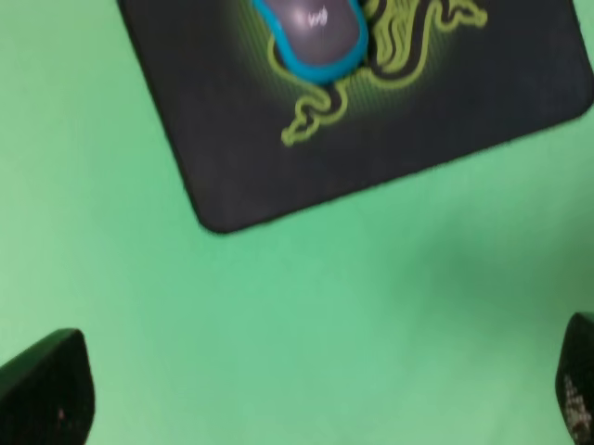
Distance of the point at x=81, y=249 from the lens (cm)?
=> About 37.5 centimetres from the camera.
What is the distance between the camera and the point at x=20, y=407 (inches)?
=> It's roughly 3.4 inches from the lens.
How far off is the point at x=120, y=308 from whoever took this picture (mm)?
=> It's 379 millimetres away.
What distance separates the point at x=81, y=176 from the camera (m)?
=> It's 0.371 metres away.
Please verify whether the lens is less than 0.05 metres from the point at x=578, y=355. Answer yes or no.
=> No.
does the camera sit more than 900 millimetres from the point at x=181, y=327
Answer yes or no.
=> No.
